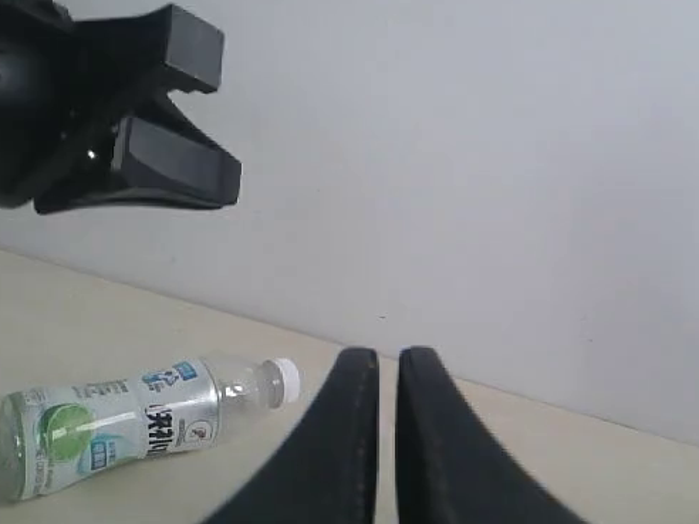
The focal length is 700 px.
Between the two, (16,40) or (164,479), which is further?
(164,479)

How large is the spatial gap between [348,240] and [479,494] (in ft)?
2.182

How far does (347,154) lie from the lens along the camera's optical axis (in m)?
0.706

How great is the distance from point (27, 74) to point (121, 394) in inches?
12.83

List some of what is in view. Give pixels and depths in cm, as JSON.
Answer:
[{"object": "pale wall", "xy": [573, 104], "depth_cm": 62.7}, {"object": "cream table", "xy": [19, 303], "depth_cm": 75.1}]

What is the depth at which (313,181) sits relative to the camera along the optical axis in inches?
28.62

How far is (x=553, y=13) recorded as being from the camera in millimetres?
605

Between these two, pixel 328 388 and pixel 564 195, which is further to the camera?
pixel 564 195

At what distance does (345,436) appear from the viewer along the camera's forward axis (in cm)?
8.8

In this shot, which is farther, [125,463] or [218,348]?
[218,348]

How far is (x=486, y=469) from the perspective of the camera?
3.18 inches

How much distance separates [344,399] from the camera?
9.8cm

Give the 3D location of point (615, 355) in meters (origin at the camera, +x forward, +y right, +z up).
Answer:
(0.700, 0.266, -0.093)

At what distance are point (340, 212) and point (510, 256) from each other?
181mm

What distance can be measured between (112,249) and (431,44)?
43.6cm

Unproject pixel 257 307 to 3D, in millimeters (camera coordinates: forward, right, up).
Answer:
(799, -102, -50)

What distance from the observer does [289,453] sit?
0.085 metres

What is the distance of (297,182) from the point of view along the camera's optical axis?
28.84 inches
